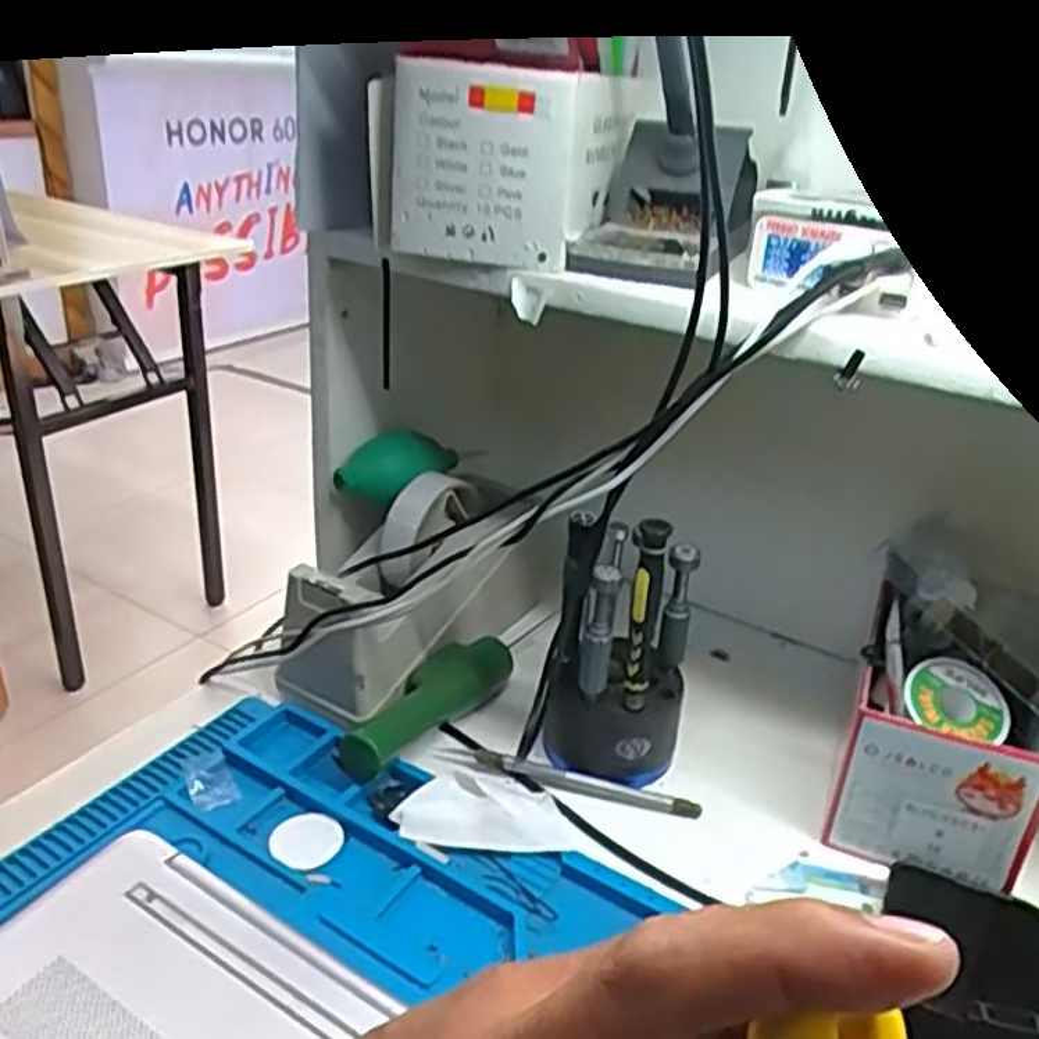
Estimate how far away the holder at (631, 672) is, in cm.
53.4
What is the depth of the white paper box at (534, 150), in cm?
51.3
